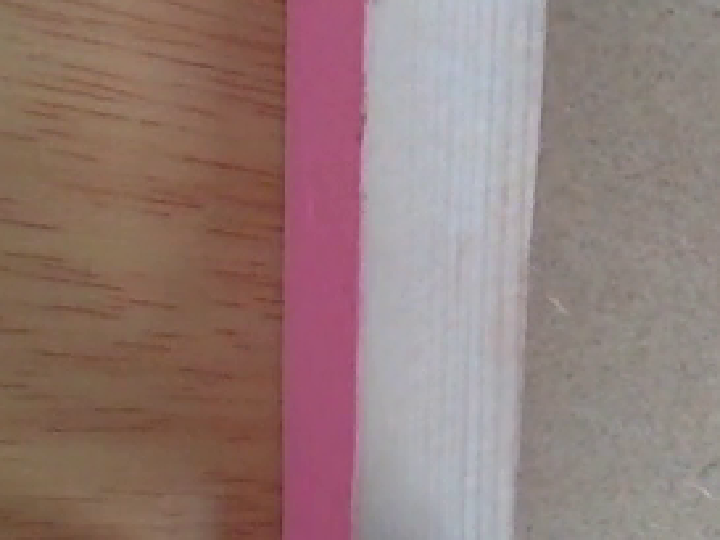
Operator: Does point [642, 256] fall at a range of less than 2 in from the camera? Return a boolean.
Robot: false
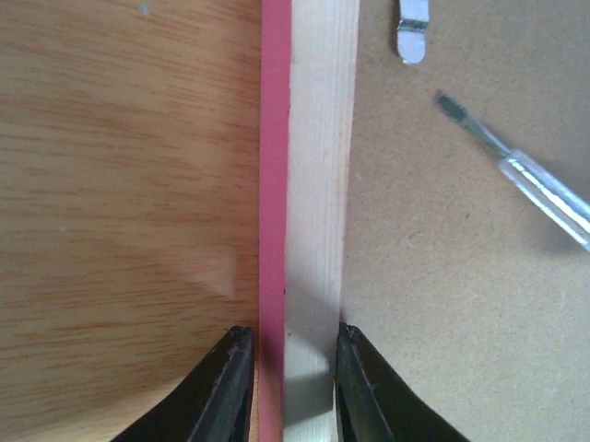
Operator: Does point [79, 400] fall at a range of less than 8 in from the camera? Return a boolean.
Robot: true
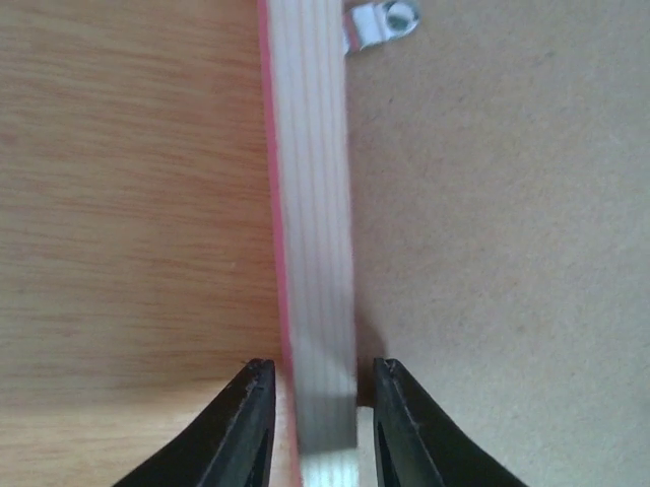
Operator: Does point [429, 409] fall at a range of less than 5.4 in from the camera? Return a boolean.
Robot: true
